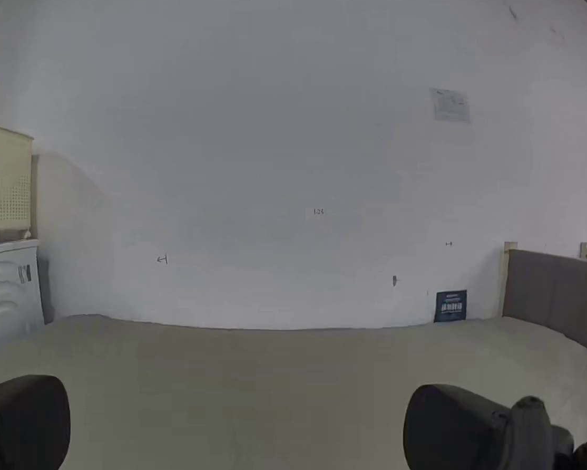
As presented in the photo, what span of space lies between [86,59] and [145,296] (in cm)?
122.6

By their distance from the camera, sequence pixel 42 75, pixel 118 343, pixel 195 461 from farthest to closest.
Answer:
1. pixel 42 75
2. pixel 118 343
3. pixel 195 461

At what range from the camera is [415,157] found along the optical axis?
48.08 inches

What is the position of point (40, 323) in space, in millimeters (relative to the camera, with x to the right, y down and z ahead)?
(-1106, 400, 960)

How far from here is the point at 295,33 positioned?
1.158 metres

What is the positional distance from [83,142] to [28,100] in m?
0.525

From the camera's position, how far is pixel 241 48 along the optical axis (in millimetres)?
1142

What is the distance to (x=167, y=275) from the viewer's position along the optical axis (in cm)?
115.3

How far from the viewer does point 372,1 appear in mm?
1180

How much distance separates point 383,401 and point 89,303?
1257 millimetres

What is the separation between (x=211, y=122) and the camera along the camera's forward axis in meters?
1.144

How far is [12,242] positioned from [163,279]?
67.1 centimetres

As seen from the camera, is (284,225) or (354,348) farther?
(284,225)

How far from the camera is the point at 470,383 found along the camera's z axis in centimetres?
66.0

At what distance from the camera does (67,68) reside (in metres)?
1.066

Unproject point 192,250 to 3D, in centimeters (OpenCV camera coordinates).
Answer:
(-40.6, 6.2, 115.7)

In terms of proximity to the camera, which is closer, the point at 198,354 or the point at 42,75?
the point at 198,354

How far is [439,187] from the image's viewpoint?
1235 millimetres

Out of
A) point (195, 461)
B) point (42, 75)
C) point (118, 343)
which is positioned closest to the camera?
point (195, 461)

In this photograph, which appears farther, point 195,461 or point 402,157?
point 402,157

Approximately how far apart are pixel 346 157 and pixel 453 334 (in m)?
0.820

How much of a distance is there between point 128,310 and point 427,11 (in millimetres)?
2094

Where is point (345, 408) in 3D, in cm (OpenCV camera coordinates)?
(13.1, 38.8, 60.4)
